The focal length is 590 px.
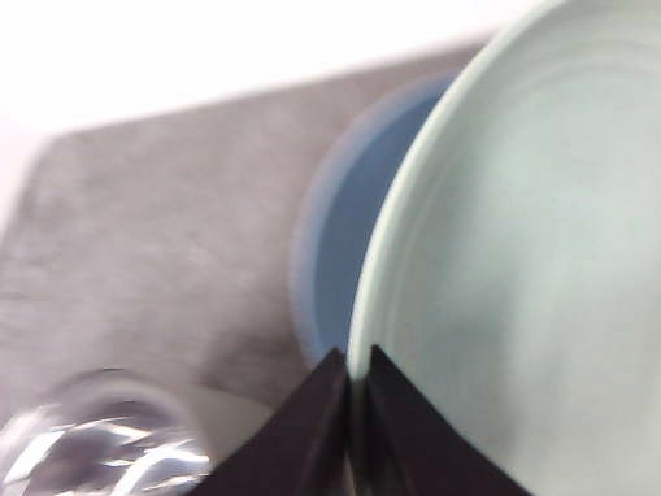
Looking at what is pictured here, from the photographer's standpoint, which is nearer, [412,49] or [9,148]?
[412,49]

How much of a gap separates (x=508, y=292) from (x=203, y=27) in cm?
52.7

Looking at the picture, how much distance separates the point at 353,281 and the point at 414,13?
0.989ft

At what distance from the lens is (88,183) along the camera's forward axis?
2.581 feet

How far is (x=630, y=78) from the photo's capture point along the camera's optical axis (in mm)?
156

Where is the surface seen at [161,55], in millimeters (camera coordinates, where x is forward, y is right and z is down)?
(657, -188, -215)

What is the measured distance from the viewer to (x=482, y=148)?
0.145 metres

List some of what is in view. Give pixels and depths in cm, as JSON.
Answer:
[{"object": "plate", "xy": [578, 268], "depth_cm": 16.7}]

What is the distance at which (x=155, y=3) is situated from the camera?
578 mm

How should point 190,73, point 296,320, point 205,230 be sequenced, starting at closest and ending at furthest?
point 296,320
point 205,230
point 190,73

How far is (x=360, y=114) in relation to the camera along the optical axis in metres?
0.551

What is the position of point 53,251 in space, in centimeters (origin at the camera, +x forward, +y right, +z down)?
(76.8, -35.2, 0.4)

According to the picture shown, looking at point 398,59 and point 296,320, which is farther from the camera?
point 398,59

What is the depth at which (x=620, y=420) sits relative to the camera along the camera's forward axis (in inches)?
6.79

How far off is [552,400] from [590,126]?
0.077m

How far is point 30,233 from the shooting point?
820 millimetres

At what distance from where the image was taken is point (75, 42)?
2.200 ft

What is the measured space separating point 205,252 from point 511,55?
1.646 ft
